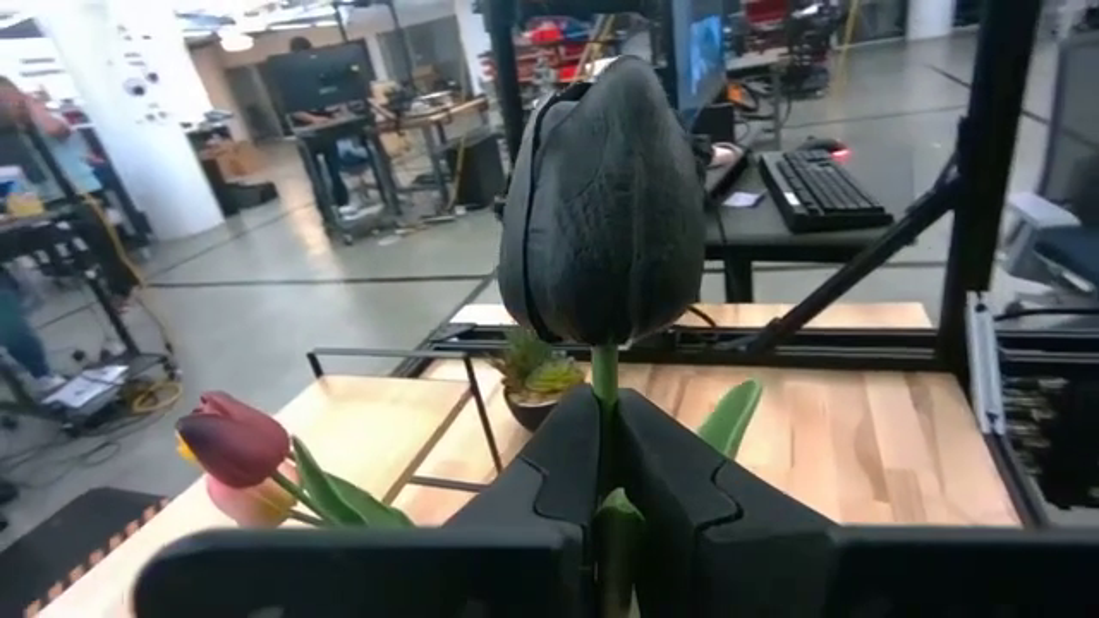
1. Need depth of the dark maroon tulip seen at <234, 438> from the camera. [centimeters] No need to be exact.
about 24 centimeters
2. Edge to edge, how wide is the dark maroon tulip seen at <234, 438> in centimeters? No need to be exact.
about 4 centimeters
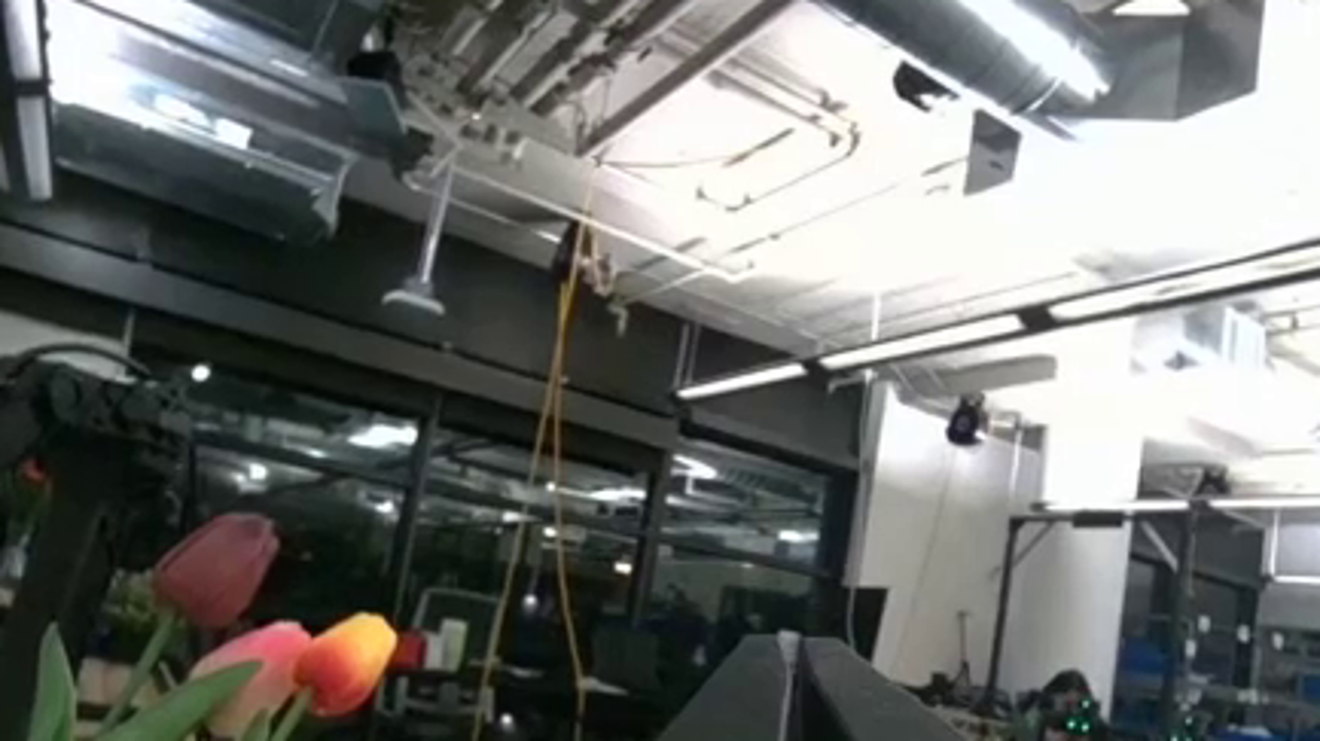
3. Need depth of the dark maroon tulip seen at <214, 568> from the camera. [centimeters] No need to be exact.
about 38 centimeters
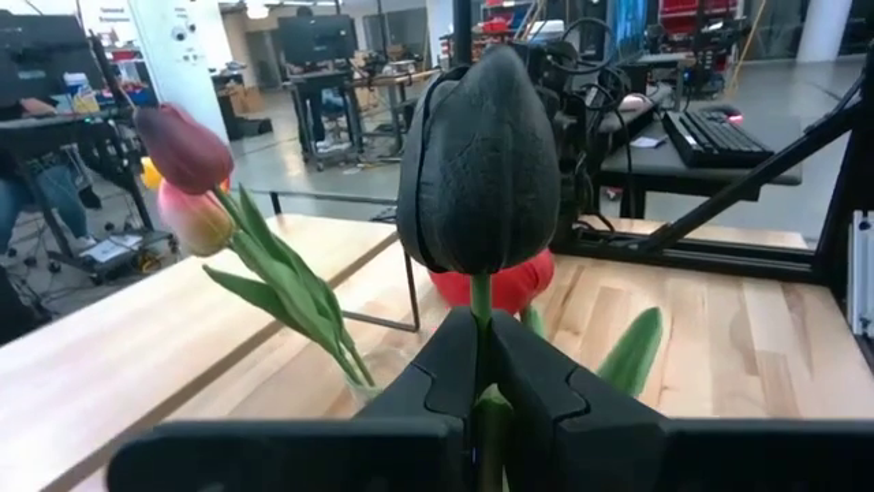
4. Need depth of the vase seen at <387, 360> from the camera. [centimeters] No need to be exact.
about 55 centimeters
